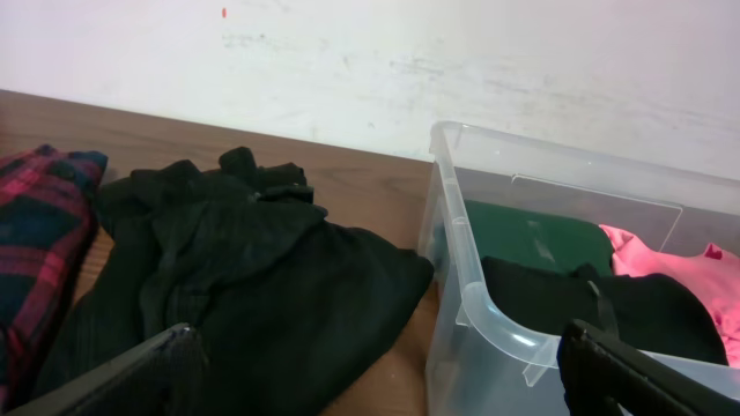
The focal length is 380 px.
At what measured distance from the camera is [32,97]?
561 millimetres

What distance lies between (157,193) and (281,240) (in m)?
0.131

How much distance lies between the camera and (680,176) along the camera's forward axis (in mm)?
384

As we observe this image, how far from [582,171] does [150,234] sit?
406mm

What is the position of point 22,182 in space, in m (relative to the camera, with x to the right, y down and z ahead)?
(-0.290, -0.022, 0.308)

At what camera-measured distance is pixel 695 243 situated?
1.400 ft

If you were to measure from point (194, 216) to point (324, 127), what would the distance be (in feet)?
1.110

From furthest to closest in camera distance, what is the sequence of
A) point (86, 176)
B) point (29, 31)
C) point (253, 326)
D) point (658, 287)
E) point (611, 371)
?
point (29, 31)
point (86, 176)
point (658, 287)
point (253, 326)
point (611, 371)

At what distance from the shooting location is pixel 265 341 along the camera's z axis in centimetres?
23.5

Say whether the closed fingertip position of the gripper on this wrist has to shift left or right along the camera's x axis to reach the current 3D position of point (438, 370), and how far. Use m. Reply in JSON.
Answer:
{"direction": "right", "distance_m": 0.047}

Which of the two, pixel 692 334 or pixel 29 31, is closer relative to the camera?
pixel 692 334

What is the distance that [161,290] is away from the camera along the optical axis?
0.757ft

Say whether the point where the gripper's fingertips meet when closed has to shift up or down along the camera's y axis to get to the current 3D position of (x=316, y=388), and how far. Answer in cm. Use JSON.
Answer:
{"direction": "down", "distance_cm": 7.5}

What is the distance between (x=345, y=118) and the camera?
0.589 meters

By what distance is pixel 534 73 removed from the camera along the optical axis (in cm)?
55.2

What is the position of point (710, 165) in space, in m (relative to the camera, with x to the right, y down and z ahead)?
(0.571, -0.073, 0.627)

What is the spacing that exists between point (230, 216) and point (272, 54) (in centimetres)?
34.0

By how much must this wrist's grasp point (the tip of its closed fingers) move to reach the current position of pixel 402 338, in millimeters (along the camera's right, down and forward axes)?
(26, 72, 212)

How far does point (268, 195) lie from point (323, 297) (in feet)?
0.373

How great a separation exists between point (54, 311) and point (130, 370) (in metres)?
0.250

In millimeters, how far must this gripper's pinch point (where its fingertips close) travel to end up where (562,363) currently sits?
48

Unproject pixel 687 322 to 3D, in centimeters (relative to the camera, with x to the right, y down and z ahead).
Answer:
(22.2, 8.0, 26.1)

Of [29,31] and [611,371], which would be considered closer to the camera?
[611,371]

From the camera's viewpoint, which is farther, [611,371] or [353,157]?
[353,157]

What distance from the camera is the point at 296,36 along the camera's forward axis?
527 mm

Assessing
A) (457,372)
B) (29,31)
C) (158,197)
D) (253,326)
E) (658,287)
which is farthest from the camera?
(29,31)

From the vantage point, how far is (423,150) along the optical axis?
2.020 ft
